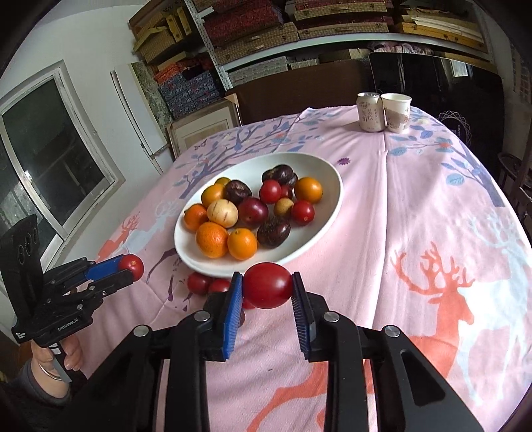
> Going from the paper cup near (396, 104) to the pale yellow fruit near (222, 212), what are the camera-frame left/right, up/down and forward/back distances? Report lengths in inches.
left: 12.9, down: 9.5 and back: 2.6
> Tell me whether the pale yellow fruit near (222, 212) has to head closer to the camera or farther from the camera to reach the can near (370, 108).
farther
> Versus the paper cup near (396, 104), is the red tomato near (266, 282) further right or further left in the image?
left
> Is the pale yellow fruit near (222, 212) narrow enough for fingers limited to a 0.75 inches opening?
no
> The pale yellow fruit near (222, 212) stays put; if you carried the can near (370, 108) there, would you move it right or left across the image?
left
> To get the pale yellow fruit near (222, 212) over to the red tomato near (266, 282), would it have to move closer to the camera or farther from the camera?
closer
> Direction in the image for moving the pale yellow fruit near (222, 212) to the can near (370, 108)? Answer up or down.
up
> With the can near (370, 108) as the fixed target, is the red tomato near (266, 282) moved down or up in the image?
up
